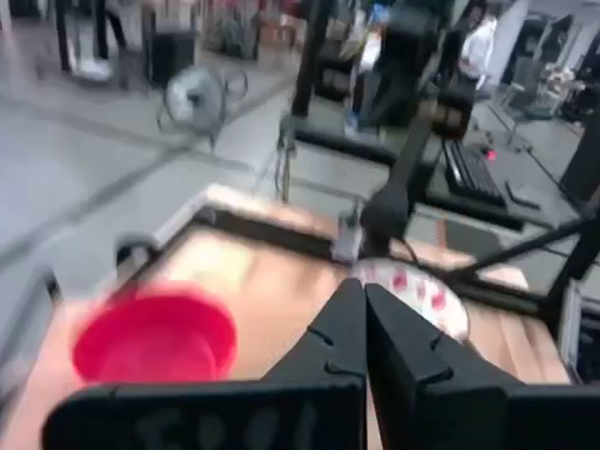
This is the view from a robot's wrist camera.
Give the depth of pixel x=289, y=144 relative to the camera. 1.20 m
distance camera pixel x=271, y=90 4.55 m
When you look at this photo, can you tell me which of the two, pixel x=129, y=170 or pixel x=436, y=418, is positioned farther away from the camera that took it? pixel x=129, y=170
Is pixel x=549, y=160 nearer to the point the photo was taken from than pixel x=124, y=178? no
Find the distance between pixel x=198, y=275 and the camera. 0.72 m
How far apart, point to point, are pixel x=124, y=178 and pixel x=129, y=170? 0.11 m
In the actual world, pixel x=436, y=418 is how far from pixel x=289, y=144? 1.18 m
